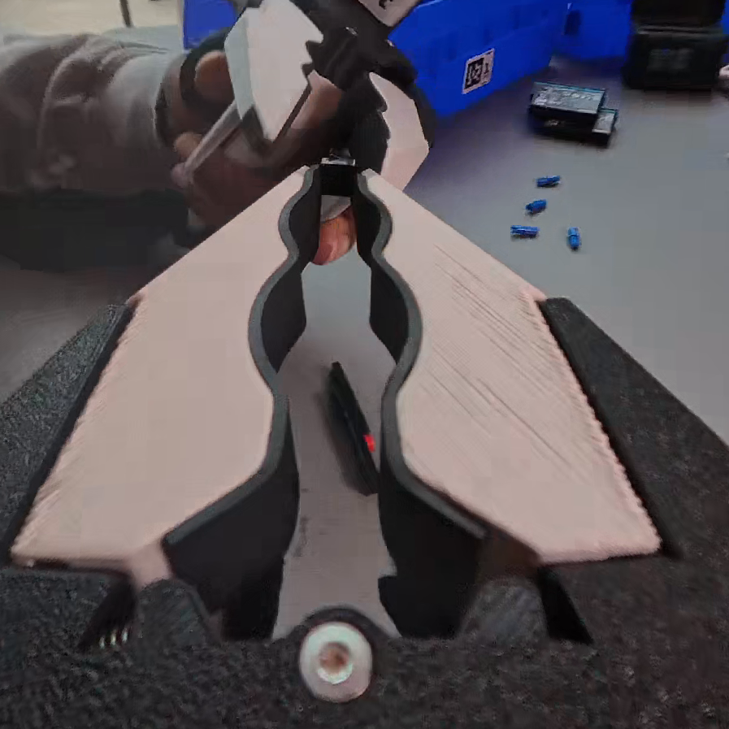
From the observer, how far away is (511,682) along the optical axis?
5.7 centimetres

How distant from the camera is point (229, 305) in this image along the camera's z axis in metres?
0.095

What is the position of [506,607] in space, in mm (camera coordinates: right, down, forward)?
(13, 21, 64)

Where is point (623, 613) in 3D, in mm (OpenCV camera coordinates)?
(23, 21, 65)

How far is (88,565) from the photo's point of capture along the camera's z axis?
0.219 ft

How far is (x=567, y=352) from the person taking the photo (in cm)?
9.0

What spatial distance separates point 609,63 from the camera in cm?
59.9

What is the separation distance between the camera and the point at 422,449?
0.077m

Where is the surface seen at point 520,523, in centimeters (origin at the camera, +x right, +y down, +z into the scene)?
(1.6, 1.5, 7.1)

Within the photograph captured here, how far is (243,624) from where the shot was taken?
0.227 metres

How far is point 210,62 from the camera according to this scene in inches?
9.92

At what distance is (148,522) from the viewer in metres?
0.070
